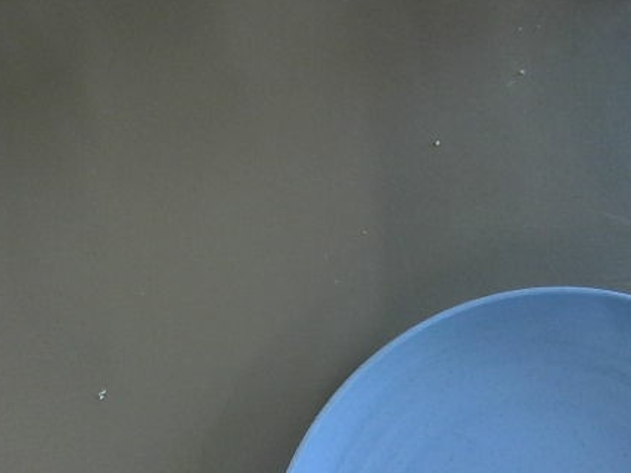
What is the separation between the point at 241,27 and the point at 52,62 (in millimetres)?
80

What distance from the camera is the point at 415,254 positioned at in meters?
0.287

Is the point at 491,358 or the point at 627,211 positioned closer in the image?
the point at 491,358

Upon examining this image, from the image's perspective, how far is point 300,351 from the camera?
0.278m

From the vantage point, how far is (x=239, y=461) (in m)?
0.270

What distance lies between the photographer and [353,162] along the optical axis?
0.290 m

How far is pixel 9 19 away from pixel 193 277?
0.434 feet

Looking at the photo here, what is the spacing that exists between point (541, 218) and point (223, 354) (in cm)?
14.5

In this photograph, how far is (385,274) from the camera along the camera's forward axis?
0.285 m

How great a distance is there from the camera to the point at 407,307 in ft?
0.933

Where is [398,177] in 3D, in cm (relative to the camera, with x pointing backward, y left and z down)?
(-29.1, -3.5, -2.5)

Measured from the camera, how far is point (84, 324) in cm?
27.1

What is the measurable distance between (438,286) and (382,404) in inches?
2.20

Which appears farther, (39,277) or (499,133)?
(499,133)

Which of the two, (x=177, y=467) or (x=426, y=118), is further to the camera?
(x=426, y=118)

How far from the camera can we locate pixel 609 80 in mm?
305

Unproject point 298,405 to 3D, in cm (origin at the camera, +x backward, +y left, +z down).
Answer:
(-27.5, 0.7, 6.9)

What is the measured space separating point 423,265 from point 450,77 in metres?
0.082

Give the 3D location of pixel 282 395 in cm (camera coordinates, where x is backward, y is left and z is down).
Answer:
(-27.5, 1.3, 6.4)

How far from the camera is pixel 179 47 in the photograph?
0.949 ft

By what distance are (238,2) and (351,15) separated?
0.160 ft
